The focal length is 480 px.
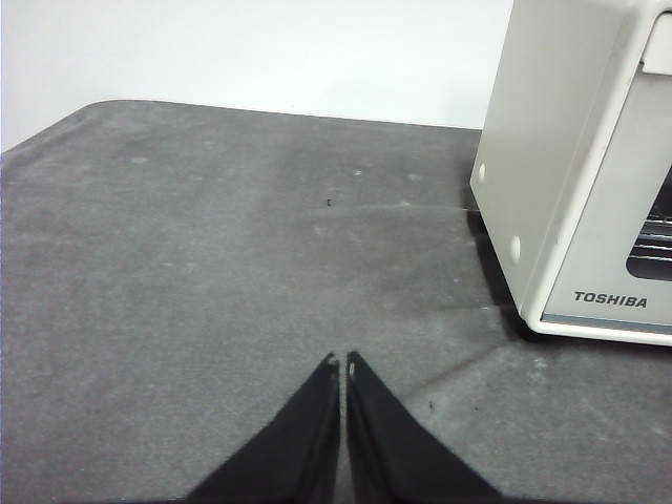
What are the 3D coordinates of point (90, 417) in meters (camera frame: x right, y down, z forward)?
(-0.127, 0.083, 0.241)

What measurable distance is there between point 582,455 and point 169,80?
2.106 feet

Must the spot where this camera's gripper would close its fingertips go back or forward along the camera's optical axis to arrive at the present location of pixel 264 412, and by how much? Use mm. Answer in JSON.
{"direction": "forward", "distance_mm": 119}

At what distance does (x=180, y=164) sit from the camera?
0.510 meters

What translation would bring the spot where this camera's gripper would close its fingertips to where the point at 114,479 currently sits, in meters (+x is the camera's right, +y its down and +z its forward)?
(-0.103, 0.075, 0.082)

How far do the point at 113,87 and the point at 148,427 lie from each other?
0.569 m

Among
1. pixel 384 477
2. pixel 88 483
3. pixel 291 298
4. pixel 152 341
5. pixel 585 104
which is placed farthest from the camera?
pixel 291 298

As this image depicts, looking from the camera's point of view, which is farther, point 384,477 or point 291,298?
point 291,298

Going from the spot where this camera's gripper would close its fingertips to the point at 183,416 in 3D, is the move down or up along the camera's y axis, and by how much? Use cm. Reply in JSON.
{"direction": "down", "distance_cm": 5.7}

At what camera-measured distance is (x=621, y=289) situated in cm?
26.9

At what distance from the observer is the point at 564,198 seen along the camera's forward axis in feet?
0.828

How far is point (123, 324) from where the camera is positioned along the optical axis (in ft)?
0.980

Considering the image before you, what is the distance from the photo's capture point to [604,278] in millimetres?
267

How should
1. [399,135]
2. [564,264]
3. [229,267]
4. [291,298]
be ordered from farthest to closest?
1. [399,135]
2. [229,267]
3. [291,298]
4. [564,264]

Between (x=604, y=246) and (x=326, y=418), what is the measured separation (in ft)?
0.732

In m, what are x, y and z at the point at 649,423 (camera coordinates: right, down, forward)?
(0.170, 0.096, 0.267)

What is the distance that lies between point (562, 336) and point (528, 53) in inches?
7.61

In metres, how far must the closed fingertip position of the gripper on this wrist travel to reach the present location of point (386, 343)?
0.176

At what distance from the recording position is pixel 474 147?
62.5cm

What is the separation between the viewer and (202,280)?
13.45 inches

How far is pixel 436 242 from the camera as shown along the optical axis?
1.361ft

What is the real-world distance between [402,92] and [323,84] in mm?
109

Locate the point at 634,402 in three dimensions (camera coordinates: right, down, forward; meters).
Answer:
(0.169, 0.087, 0.279)

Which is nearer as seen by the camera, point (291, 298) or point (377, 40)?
point (291, 298)

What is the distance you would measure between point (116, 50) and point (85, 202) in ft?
1.028

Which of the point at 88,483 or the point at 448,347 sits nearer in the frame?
the point at 88,483

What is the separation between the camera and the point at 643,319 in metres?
0.280
